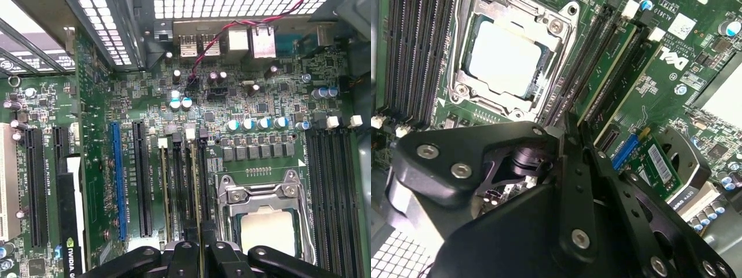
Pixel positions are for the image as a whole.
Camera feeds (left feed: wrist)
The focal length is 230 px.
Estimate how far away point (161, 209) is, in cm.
18.4
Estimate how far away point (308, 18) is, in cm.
16.3
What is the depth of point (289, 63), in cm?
19.7
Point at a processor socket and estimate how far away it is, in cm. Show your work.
Position in the image: (263, 226)
Endpoints: (218, 222), (307, 216)
Size in pixels = √((307 − 218)² + (222 − 216)²) = 89 px
Physical size ≈ 7.4 cm
Depth = focal length × physical size / size in pixels = 230 × 7.4 / 89 = 19.1 cm
